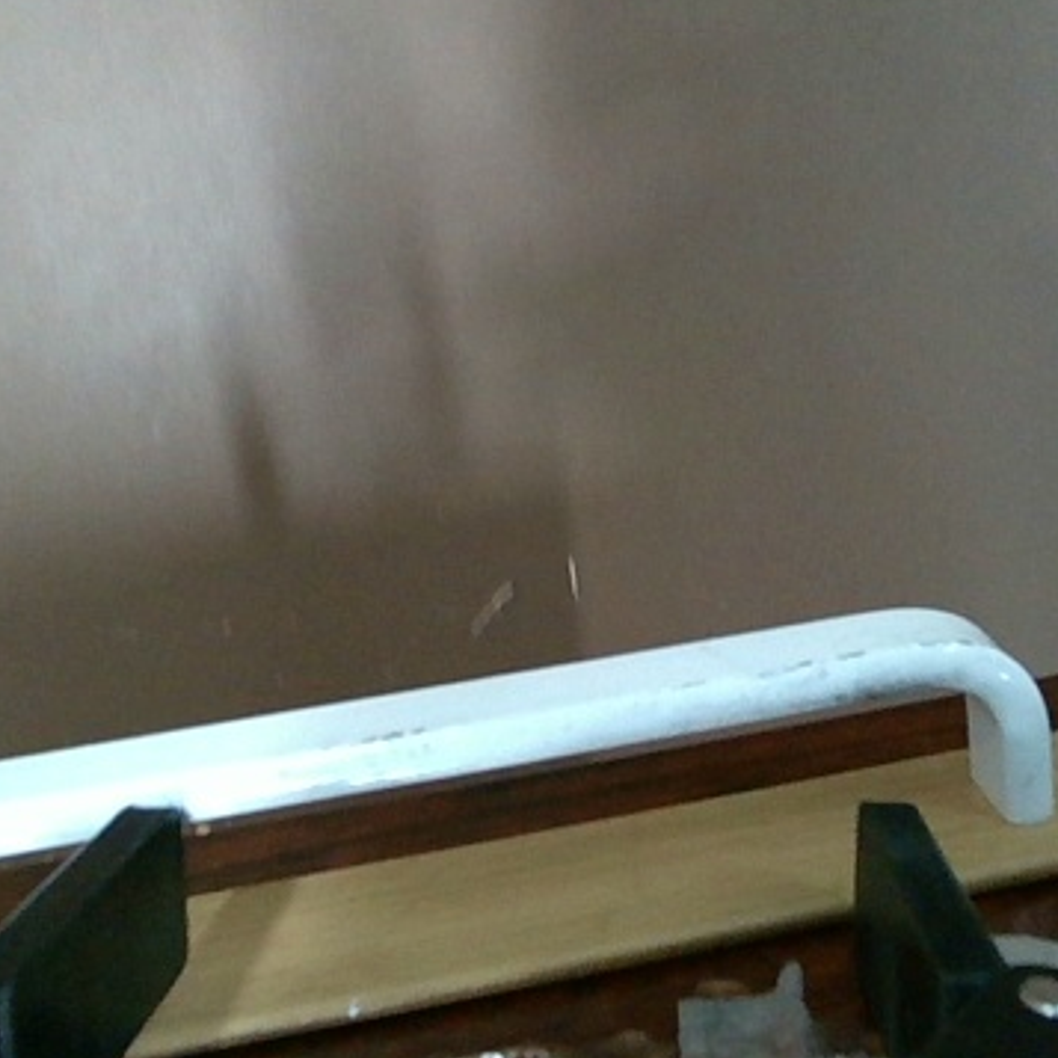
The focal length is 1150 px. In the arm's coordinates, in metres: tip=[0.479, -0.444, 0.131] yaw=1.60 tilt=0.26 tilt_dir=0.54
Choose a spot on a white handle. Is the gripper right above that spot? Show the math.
White handle: at (437, 763)
Spot straight below the gripper: (486, 479)
Offset right in the picture ≈ -0.011 m
Offset up in the picture ≈ 0.017 m (measured parallel to the ground, though from here the point appears below the landing spot)
Picture right, in the arm's axes = (cos(yaw), sin(yaw)) = (cos(1.60), sin(1.60)) = (-0.029, 1.000)
Picture up, in the arm's axes = (-sin(yaw), cos(yaw)) = (-1.000, -0.029)
Move = offset right × picture right + offset up × picture up = -0.011 × (-0.029, 1.000) + 0.017 × (-1.000, -0.029) = (-0.017, -0.011) m
Goal = tip + move = (0.479, -0.444) + (-0.017, -0.011) = (0.462, -0.455) m
Length of the move = √((-0.017)² + (-0.011)²) = 0.02025 m
Lined up (within 0.02 m)? 0.02025 ≥ 0.02, so no
